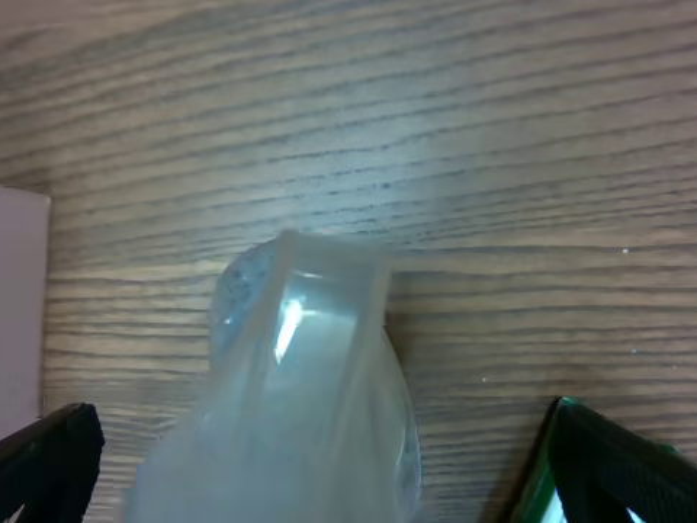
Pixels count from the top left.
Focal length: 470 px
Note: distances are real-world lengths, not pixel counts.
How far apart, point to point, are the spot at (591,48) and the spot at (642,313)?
Approximately 117 mm
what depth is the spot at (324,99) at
Approximately 214 mm
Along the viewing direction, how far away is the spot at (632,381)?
Approximately 211 mm
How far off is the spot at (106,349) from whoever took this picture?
Approximately 219 mm
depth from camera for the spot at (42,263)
Approximately 215 mm
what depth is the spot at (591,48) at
Approximately 210 mm
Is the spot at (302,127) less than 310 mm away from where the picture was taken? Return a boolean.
True
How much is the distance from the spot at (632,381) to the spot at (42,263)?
Approximately 274 mm
